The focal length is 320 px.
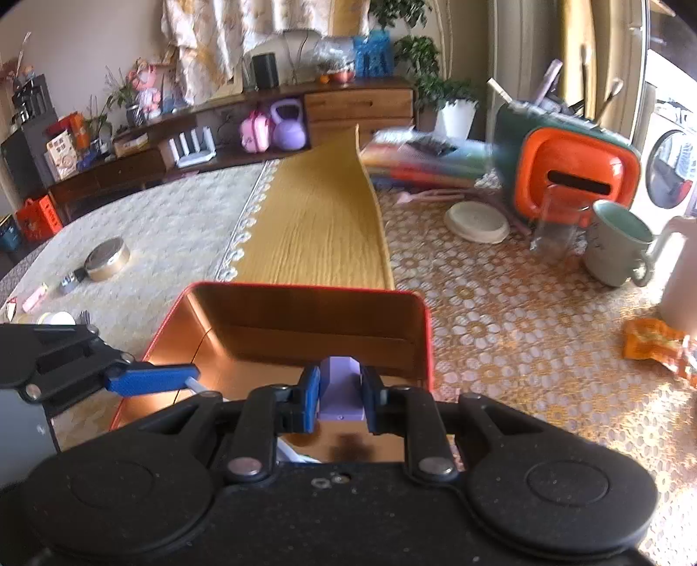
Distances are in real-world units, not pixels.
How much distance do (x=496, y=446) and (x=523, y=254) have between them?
0.334 metres

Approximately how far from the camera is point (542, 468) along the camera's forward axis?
0.161 ft

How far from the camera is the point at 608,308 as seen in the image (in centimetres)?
25.9

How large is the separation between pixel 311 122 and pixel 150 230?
1188 mm

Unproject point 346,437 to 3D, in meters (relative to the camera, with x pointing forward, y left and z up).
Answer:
(0.204, -0.002, -0.094)

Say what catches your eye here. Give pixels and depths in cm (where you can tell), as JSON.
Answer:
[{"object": "yellow wooden board", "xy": [317, 227], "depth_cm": 38.9}, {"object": "clear glass", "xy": [553, 227]}, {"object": "red-rimmed tin box", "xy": [421, 331]}, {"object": "green mug", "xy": [619, 244], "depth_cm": 24.3}, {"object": "small lilac block", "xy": [339, 392], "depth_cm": 12.8}, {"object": "counter", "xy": [523, 331], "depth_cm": 25.6}]

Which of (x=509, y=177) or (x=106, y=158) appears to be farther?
(x=106, y=158)

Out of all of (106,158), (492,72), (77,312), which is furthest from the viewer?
(106,158)

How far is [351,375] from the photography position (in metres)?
0.132

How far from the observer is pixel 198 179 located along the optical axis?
55.4 centimetres

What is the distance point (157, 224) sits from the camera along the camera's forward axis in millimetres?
448

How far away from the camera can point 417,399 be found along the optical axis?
0.088 metres

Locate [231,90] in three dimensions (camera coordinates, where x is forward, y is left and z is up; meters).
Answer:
(1.443, 0.609, 1.133)

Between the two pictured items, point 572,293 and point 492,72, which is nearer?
point 572,293

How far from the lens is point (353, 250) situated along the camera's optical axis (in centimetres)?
35.0

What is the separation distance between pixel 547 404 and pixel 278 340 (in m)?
0.223

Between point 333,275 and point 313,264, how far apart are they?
0.098 ft

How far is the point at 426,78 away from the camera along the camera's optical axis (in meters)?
1.230
